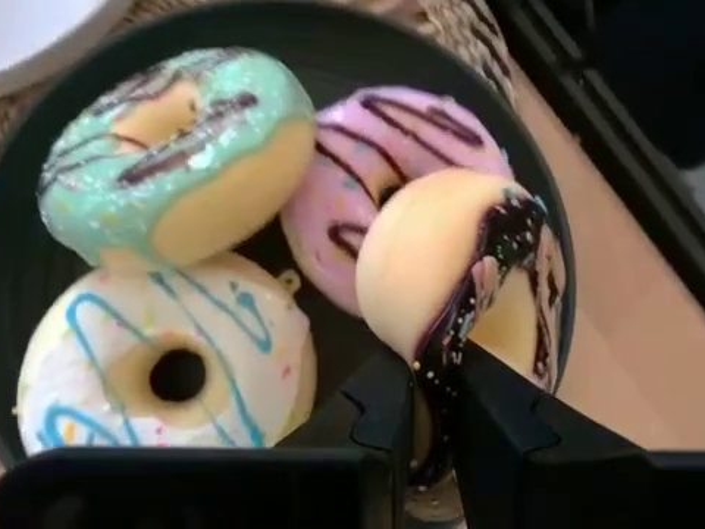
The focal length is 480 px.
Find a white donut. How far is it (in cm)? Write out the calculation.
Pixel: (165, 372)
Edge pixels: (27, 356), (311, 347)
Span in the image = sqrt((311 - 27)**2 + (356 - 347)**2) = 284 px
Physical span ~ 8.1 cm
Depth = focal length * physical span / span in the image = 480 * 8.1 / 284 = 13.7 cm
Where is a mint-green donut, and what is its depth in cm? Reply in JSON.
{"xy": [176, 147], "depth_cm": 12.5}
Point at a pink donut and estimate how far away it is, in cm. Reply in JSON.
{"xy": [389, 162], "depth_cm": 14.6}
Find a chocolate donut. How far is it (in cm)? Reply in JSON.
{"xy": [463, 279], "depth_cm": 9.0}
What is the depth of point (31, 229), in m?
0.15
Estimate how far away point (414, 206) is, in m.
0.10
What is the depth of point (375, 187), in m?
0.14
